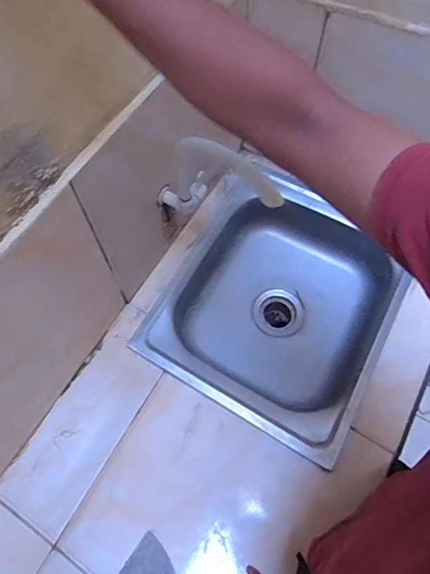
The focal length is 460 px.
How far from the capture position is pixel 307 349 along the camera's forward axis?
105.1 cm

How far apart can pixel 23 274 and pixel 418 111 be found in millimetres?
753

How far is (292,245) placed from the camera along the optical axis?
1068 mm

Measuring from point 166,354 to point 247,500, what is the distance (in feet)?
0.89

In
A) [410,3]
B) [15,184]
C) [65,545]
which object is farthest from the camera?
[65,545]

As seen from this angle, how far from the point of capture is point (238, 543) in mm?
769

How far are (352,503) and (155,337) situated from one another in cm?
42.4

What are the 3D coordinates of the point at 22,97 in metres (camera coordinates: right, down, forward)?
(-0.198, -0.194, 0.446)

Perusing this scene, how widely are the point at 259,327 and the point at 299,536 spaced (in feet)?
1.31

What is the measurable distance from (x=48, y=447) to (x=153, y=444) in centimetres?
18.2

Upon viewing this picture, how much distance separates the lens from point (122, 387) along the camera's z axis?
2.826 feet

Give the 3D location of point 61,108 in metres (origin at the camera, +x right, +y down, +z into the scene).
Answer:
(-0.177, -0.206, 0.505)

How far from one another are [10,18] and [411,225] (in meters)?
0.38

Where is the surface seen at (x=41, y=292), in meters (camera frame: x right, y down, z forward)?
(-0.312, 0.008, 0.821)

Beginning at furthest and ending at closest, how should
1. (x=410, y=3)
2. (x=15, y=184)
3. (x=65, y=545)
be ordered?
(x=65, y=545) > (x=410, y=3) > (x=15, y=184)

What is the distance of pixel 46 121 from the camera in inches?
19.48

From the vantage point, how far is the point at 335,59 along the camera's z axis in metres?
0.78

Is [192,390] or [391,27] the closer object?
[391,27]

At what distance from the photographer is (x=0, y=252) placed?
1.716 feet

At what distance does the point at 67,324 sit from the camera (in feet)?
2.82

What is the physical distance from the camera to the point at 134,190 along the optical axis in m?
0.88

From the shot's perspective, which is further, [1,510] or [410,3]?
[1,510]

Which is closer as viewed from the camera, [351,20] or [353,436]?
[351,20]
